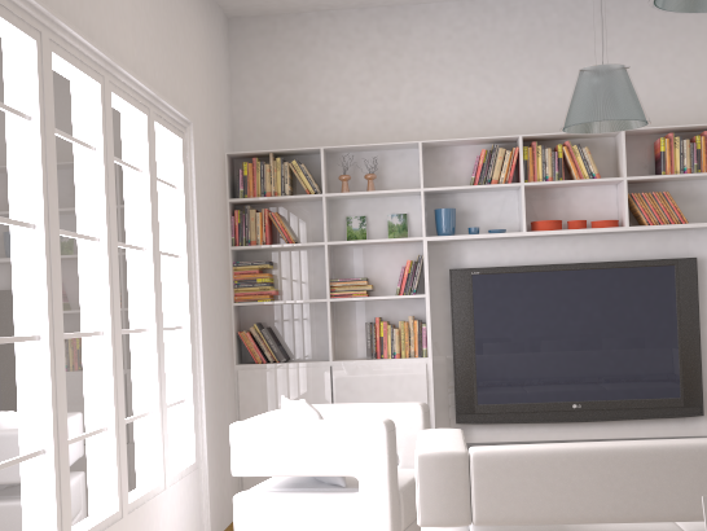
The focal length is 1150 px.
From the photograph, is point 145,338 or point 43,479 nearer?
point 43,479

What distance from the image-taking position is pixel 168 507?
227 inches

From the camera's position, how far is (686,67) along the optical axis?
8073 mm

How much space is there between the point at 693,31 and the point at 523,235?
1877mm

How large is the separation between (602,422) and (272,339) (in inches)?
92.1

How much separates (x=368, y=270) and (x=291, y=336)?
714mm

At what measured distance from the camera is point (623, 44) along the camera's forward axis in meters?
8.11

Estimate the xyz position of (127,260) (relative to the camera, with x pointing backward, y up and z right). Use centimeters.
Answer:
(-540, 2, -107)

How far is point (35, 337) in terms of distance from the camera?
4.08 metres

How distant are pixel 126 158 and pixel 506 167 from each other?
3.14 metres

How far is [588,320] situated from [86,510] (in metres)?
4.31

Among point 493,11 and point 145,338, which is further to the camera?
point 493,11

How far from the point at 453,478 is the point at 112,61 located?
94.5 inches

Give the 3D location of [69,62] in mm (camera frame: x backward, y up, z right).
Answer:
(-4529, 800, -1124)

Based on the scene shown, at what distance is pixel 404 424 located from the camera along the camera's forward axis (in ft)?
20.2

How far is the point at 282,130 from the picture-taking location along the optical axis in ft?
27.1

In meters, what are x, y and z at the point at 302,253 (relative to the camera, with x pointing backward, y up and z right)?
(-8.12, 0.09, -0.36)

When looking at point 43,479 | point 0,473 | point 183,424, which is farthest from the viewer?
point 183,424

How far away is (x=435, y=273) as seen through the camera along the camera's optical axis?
26.4 ft

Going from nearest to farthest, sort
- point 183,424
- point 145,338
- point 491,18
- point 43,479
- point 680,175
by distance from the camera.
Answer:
point 43,479, point 145,338, point 183,424, point 680,175, point 491,18

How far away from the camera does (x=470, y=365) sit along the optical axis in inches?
312

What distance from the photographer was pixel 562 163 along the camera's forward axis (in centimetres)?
780

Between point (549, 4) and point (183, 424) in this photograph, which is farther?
point (549, 4)
